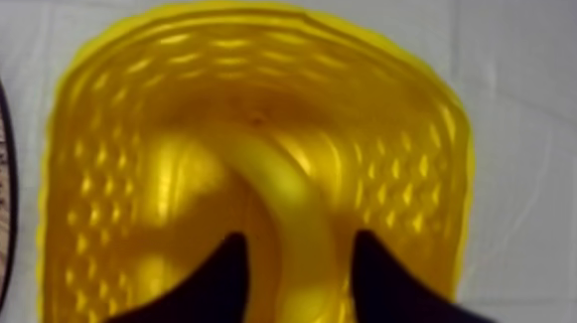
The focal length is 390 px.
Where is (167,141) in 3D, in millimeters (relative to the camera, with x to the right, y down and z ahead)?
(-75, -12, 230)

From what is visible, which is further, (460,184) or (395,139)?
(395,139)

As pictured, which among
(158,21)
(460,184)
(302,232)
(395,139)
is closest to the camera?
(158,21)

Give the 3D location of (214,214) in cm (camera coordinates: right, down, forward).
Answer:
(-4.6, 3.2, 23.6)

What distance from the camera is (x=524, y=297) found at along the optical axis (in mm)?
277

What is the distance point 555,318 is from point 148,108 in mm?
386

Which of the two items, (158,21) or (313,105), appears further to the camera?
(313,105)

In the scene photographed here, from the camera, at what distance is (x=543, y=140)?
0.942 feet

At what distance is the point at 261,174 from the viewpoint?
0.765 ft

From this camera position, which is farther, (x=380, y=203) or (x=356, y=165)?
(x=356, y=165)

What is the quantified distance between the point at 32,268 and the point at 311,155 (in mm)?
208

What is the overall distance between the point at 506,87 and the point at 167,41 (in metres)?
0.266

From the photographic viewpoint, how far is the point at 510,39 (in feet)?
0.938

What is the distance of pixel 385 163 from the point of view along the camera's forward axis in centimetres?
21.8

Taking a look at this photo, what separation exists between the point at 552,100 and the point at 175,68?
1.041 feet

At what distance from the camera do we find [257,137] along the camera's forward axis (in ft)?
0.778

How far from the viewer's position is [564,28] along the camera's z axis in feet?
0.987

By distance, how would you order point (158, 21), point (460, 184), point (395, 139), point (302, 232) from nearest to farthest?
point (158, 21) < point (460, 184) < point (395, 139) < point (302, 232)

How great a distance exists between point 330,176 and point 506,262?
0.172 meters

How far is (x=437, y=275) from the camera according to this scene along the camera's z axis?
0.167m

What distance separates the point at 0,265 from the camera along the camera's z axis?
0.202 metres

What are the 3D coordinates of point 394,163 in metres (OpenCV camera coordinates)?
(0.059, 0.001, 0.211)

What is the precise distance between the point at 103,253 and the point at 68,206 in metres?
0.046
